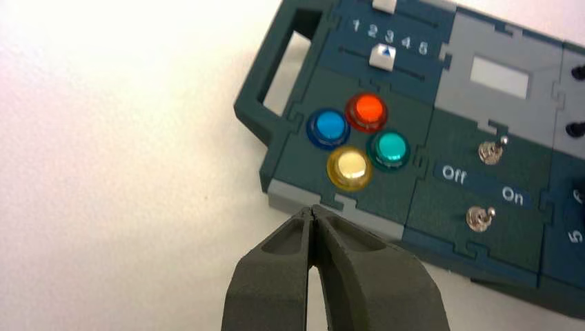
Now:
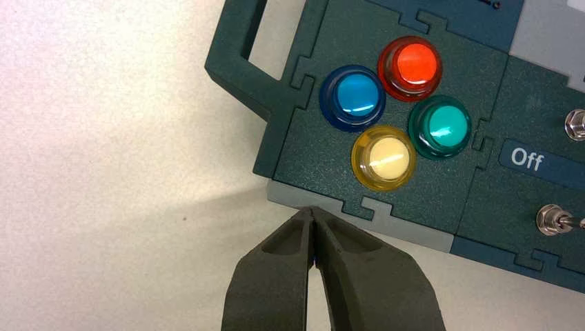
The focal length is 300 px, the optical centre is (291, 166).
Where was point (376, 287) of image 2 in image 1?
on the gripper
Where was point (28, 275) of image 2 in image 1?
[80, 237]
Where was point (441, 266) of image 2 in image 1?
hidden
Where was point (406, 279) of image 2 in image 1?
on the gripper
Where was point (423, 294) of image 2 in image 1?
on the gripper
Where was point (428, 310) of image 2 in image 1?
on the gripper
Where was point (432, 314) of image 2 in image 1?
on the gripper
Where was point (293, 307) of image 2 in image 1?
on the gripper
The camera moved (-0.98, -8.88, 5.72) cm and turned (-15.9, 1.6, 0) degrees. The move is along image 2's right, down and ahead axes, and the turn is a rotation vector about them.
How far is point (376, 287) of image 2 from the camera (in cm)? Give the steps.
Match in image 1: it moves with the camera, so can't triangulate
Estimated depth ~ 7.2 cm
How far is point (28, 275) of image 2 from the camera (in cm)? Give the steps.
Match in image 1: (80, 237)
Lens distortion: small
Without the rotation = (80, 237) rotated by (15.9, -1.6, 0) degrees = (73, 153)
Disparity in y = 153 - 275 = -122 px
Pixels from centre = 153 - 166 = -13 px
Depth = (focal length * move down - pixels from centre * move ahead) / disparity = (300 * (-8.88) - (-13) * 5.72) / (-122) = (-2664 - (-74.36)) / (-122) = -2589.64 / (-122) = 21.2 cm
